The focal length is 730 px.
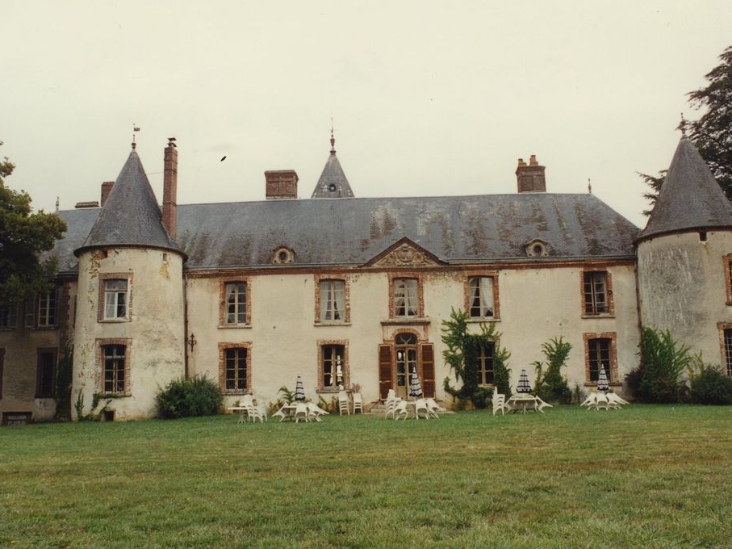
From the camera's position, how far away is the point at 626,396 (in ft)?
79.0

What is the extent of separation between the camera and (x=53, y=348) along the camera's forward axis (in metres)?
25.3

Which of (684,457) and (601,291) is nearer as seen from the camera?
(684,457)

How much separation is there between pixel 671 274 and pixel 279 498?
19.1 meters

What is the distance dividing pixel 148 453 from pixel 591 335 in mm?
16745

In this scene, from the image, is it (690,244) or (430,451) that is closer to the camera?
(430,451)

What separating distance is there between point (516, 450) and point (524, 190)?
1976 cm

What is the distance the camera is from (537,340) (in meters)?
24.6

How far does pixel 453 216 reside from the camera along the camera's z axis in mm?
27393

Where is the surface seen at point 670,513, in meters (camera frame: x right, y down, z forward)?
(2.73, 2.15, 6.58)

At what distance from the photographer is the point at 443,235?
26.5 metres

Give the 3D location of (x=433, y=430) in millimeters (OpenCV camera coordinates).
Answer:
(1396, 3222, 15017)

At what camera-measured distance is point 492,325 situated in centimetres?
2460

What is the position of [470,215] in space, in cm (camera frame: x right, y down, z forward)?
(391, -223, 2741)

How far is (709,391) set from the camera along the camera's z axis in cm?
2183

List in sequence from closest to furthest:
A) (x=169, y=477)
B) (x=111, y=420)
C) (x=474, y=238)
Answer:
(x=169, y=477) → (x=111, y=420) → (x=474, y=238)

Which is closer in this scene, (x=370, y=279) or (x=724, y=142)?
(x=370, y=279)

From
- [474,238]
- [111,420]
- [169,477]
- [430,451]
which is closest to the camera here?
[169,477]

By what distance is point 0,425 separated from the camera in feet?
79.8

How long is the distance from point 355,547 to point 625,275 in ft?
69.3

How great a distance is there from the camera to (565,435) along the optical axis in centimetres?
1300

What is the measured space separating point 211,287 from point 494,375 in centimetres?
1008

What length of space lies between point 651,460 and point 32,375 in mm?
21995
